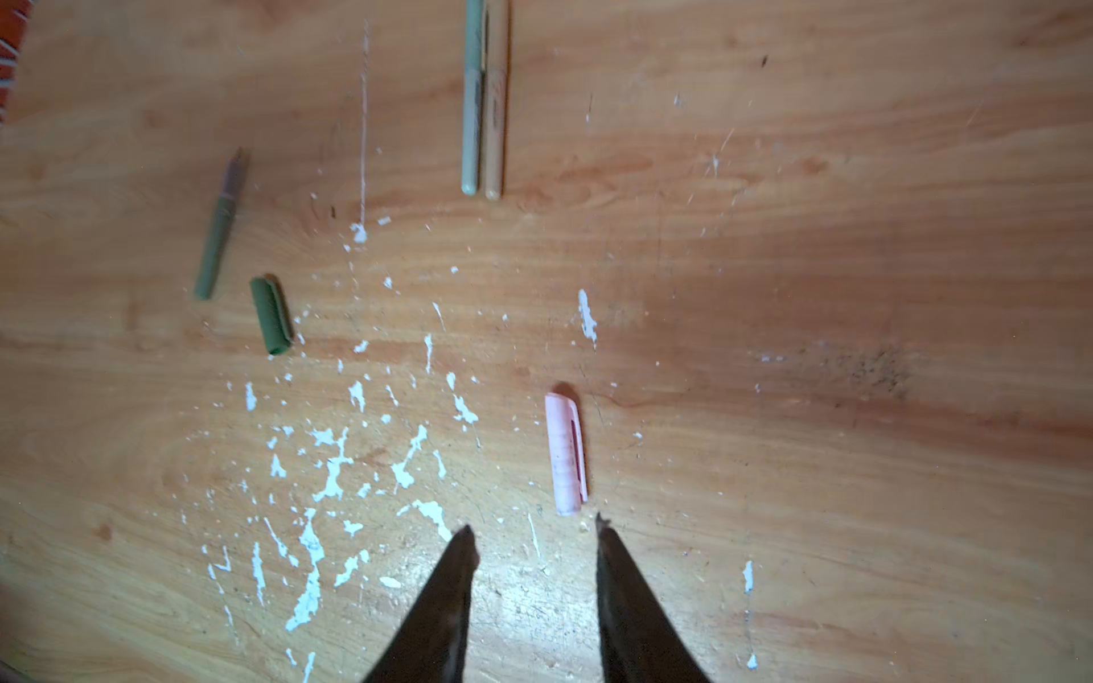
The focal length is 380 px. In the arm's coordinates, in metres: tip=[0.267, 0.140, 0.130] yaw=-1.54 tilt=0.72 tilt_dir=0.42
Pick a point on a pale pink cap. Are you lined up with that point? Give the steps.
Pale pink cap: pixel (565, 453)
Spot straight below the gripper: (600, 472)
Gap right in the picture ≈ -0.017 m
Gap up in the picture ≈ 0.010 m
Picture right, in the arm's axes = (cos(yaw), sin(yaw)) = (cos(-1.54), sin(-1.54)) = (0.031, -1.000)
Picture up, in the arm's axes = (-sin(yaw), cos(yaw)) = (1.000, 0.031)
Move = gap right × picture right + gap up × picture up = -0.017 × (0.031, -1.000) + 0.010 × (1.000, 0.031) = (0.009, 0.017) m
Target = tip + move = (0.267, 0.140) + (0.009, 0.017) = (0.276, 0.157) m
Length of the move = √(0.009² + 0.017²) = 0.019 m
Lined up (within 0.02 m)? 0.019 < 0.02, so yes
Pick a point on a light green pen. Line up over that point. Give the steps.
Light green pen: pixel (473, 118)
Spot straight below the gripper: (600, 472)
Gap right in the picture ≈ -0.073 m
Gap up in the picture ≈ 0.206 m
Picture right, in the arm's axes = (cos(yaw), sin(yaw)) = (cos(-1.54), sin(-1.54)) = (0.031, -1.000)
Picture up, in the arm's axes = (-sin(yaw), cos(yaw)) = (1.000, 0.031)
Move = gap right × picture right + gap up × picture up = -0.073 × (0.031, -1.000) + 0.206 × (1.000, 0.031) = (0.204, 0.079) m
Target = tip + move = (0.267, 0.140) + (0.204, 0.079) = (0.471, 0.219) m
Length of the move = √(0.204² + 0.079²) = 0.219 m
Lined up to begin with (within 0.02 m)? 0.219 ≥ 0.02, so no
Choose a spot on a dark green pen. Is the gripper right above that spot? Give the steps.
Dark green pen: pixel (220, 234)
Spot straight below the gripper: (600, 472)
Gap right in the picture ≈ -0.301 m
Gap up in the picture ≈ 0.163 m
Picture right, in the arm's axes = (cos(yaw), sin(yaw)) = (cos(-1.54), sin(-1.54)) = (0.031, -1.000)
Picture up, in the arm's axes = (-sin(yaw), cos(yaw)) = (1.000, 0.031)
Move = gap right × picture right + gap up × picture up = -0.301 × (0.031, -1.000) + 0.163 × (1.000, 0.031) = (0.154, 0.306) m
Target = tip + move = (0.267, 0.140) + (0.154, 0.306) = (0.421, 0.446) m
Length of the move = √(0.154² + 0.306²) = 0.343 m
Lined up (within 0.02 m)? 0.343 ≥ 0.02, so no
